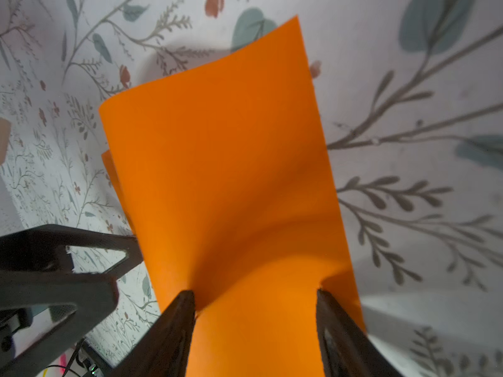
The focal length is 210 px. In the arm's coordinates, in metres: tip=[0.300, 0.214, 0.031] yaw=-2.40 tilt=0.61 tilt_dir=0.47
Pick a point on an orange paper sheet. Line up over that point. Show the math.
Orange paper sheet: pixel (216, 136)
Where the gripper would land: (266, 287)
Error right in the image ≈ -0.025 m
Error up in the image ≈ 0.066 m
Image right, in the arm's axes = (cos(yaw), sin(yaw)) = (cos(-2.40), sin(-2.40)) = (-0.737, -0.675)
Image up, in the arm's axes = (-sin(yaw), cos(yaw)) = (0.675, -0.737)
Move = error right × image right + error up × image up = -0.025 × (-0.737, -0.675) + 0.066 × (0.675, -0.737) = (0.063, -0.032) m
New position = tip + move = (0.300, 0.214) + (0.063, -0.032) = (0.363, 0.182) m
Length of the move = √(0.063² + (-0.032)²) = 0.071 m
Lined up already (within 0.02 m)? 0.071 ≥ 0.02, so no
